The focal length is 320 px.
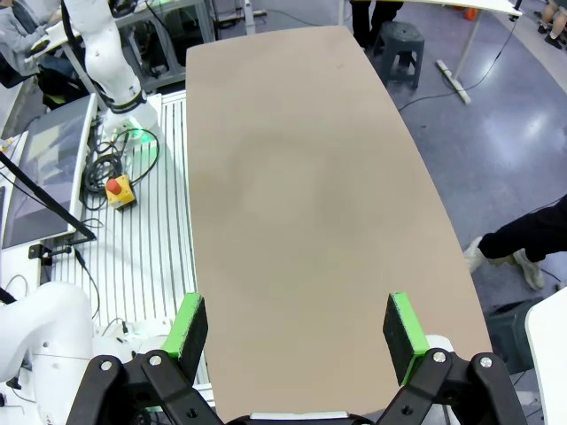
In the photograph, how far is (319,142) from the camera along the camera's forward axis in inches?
31.85

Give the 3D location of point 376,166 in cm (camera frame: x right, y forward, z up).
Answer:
(22.8, 77.3, 13.8)

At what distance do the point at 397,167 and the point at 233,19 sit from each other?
2.51 metres

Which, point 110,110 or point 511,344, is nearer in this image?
point 110,110

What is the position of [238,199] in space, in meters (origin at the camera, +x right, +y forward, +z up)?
(-0.110, 0.745, 0.051)

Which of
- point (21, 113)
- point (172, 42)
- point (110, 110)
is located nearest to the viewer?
point (110, 110)

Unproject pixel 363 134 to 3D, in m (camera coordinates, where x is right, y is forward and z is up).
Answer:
(0.207, 0.817, 0.232)

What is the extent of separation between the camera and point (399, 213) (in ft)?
2.35

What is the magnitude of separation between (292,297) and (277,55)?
2.564ft

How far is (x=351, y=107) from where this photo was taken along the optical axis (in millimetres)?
861

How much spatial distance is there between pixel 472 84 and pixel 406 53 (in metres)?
0.68

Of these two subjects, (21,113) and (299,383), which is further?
(21,113)

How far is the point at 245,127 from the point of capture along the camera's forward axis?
2.757 feet

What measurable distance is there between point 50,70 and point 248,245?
208.7 cm

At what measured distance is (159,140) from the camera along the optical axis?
101.4 cm

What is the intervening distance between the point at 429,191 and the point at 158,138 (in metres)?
0.87

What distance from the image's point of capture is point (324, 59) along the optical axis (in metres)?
0.95

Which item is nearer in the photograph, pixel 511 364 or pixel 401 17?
pixel 511 364

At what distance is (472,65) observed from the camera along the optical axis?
7.441 feet

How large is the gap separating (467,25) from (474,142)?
1.81 m

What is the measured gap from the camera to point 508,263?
1548 mm

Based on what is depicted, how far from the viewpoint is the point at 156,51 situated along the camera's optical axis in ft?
6.68

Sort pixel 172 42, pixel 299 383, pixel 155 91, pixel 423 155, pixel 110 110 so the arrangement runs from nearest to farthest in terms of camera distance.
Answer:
pixel 299 383 → pixel 110 110 → pixel 423 155 → pixel 172 42 → pixel 155 91
